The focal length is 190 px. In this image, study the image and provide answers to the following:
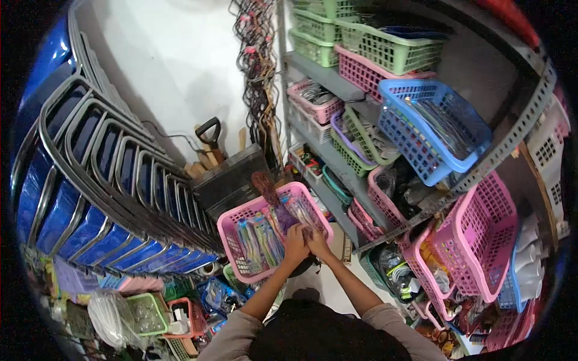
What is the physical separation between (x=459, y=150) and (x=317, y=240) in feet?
1.66

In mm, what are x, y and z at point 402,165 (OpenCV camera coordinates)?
(530, -67, 782)

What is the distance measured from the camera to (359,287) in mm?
409

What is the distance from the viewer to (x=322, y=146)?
1.06 metres

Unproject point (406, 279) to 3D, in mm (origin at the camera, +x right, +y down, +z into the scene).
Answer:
(705, 628, 865)

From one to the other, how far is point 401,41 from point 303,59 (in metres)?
0.52

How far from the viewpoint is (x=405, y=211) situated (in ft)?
2.22

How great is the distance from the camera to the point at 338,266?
48.0 cm

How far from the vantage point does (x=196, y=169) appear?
36.51 inches

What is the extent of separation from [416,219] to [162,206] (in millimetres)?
909

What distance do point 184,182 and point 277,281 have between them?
0.68 metres

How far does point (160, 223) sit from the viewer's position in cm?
45.1

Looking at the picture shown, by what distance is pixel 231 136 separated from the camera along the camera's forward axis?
3.687ft

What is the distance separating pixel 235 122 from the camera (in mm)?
1039

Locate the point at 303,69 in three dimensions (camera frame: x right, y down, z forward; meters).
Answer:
(0.049, -0.527, 0.772)

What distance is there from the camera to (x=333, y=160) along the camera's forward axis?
1016 mm

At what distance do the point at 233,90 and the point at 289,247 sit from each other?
0.83 metres
